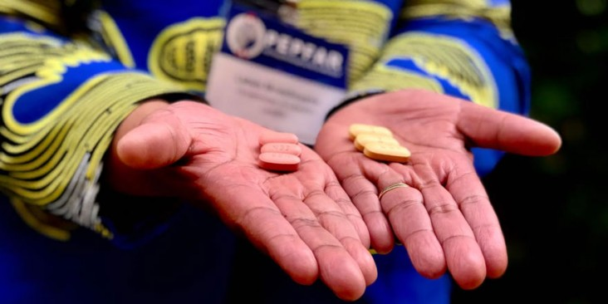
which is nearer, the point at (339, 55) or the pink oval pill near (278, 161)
The pink oval pill near (278, 161).
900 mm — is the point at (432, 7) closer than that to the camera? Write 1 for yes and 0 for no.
1
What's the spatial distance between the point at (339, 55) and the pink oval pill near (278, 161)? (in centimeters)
13 cm.
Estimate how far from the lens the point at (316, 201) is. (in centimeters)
43 cm.
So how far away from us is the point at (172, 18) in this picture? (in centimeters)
53 cm.
